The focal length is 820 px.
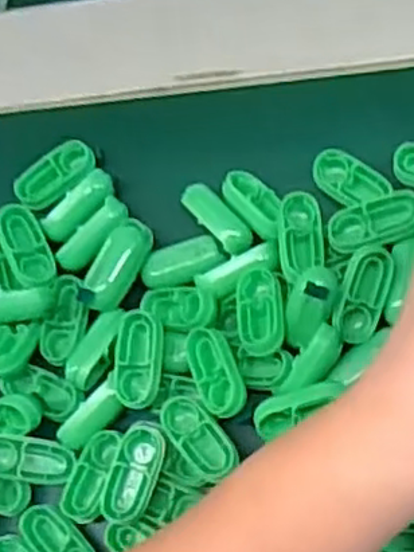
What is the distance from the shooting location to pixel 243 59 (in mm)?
355

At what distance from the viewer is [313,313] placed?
27.8 cm

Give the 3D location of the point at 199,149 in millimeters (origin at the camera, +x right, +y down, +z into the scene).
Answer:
(-2, -51, 352)

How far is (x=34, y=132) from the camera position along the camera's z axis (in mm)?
380

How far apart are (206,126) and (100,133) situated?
0.145 ft

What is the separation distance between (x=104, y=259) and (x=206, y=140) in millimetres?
74

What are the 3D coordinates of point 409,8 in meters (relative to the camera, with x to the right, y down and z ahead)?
(0.081, -0.106, 0.337)

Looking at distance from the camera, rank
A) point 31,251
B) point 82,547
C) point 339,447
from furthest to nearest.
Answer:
point 31,251 → point 82,547 → point 339,447

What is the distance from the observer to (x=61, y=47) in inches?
15.12

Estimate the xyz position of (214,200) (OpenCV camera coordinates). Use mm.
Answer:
(3, -27, 318)

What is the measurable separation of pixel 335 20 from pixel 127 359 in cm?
16.3

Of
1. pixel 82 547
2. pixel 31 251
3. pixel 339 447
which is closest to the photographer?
pixel 339 447

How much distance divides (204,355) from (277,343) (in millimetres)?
27

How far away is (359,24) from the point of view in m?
0.342

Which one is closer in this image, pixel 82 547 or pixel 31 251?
pixel 82 547

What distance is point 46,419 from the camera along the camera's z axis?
30.7 cm

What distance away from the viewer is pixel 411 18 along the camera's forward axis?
1.102 ft

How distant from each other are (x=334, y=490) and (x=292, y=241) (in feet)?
0.391

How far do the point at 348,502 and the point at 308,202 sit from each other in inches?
5.29

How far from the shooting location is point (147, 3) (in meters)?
0.374

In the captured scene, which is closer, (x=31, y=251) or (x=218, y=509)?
(x=218, y=509)

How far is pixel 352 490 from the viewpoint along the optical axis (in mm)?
192
